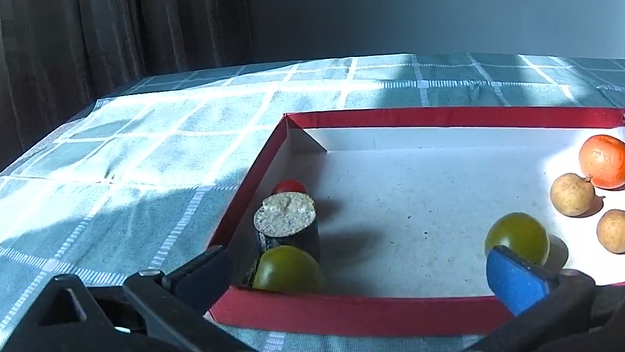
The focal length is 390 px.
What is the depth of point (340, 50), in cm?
121.7
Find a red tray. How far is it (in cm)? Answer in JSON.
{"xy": [350, 315], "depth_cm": 15.4}
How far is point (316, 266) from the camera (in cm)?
17.2
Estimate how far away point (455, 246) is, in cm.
21.5
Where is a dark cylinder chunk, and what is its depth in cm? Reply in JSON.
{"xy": [287, 224], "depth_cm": 19.6}
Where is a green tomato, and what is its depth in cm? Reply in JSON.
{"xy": [287, 268], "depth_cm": 16.6}
